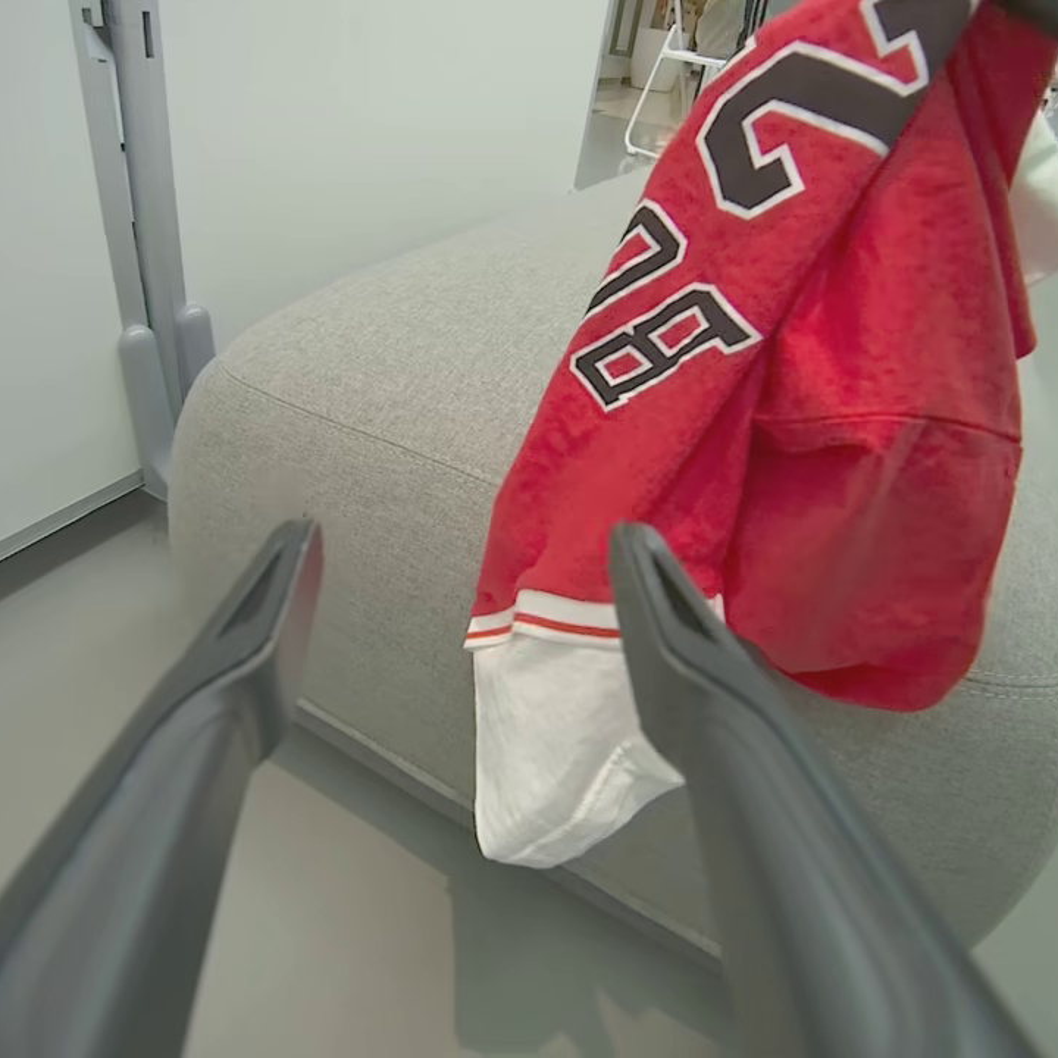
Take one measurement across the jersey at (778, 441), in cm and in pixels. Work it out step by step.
Real size: about 14.4 cm
Endpoints: (551, 377), (1011, 508)
Size in pixels = sqrt((1011 - 551)^2 + (508 - 377)^2) = 478 px
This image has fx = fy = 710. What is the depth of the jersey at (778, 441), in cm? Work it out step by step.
Depth = focal length * real size / size in pixels = 710 * 14.4 / 478 = 21.4 cm
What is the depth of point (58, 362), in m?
0.635
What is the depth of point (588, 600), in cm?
25.4
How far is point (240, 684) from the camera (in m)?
0.076
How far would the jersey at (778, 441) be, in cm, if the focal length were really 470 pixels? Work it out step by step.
Depth = focal length * real size / size in pixels = 470 * 14.4 / 478 = 14.2 cm
